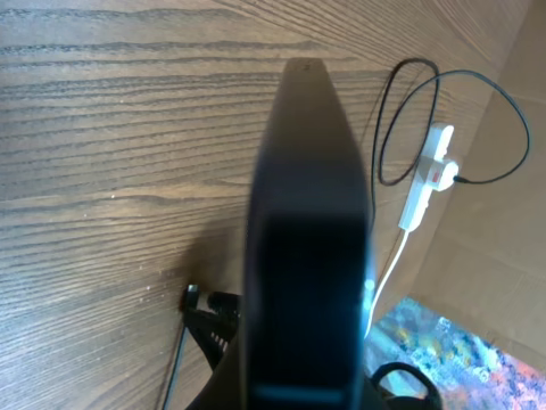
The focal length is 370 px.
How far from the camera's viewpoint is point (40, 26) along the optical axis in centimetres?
16.7

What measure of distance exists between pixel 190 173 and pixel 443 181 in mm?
504

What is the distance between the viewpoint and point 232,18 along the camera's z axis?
0.24 m

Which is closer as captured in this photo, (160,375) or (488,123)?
(160,375)

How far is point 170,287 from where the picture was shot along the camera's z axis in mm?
301

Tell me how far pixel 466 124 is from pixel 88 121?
827 mm

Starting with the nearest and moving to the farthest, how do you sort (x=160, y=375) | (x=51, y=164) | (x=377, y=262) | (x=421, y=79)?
1. (x=51, y=164)
2. (x=160, y=375)
3. (x=421, y=79)
4. (x=377, y=262)

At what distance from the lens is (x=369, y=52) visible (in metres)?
0.39

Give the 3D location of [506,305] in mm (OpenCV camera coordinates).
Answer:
(596, 257, 932)

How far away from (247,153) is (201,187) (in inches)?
1.99

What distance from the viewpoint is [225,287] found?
36.1 cm

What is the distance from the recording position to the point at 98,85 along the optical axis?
0.20 m

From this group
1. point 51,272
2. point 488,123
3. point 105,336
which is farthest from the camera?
point 488,123

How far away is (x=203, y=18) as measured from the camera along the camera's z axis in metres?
0.23

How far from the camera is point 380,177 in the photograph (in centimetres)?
54.6

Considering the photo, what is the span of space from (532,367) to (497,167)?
510mm

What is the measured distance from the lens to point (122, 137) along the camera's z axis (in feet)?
0.72

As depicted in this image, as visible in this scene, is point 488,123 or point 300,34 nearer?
point 300,34

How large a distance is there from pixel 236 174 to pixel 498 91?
2.784ft

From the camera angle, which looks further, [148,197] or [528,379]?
[528,379]

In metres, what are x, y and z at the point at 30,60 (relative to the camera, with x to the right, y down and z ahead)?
(-0.112, -0.067, 0.170)

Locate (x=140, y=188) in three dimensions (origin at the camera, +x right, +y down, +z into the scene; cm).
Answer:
(-8.7, -1.1, 24.2)

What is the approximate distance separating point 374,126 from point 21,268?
1.317 feet
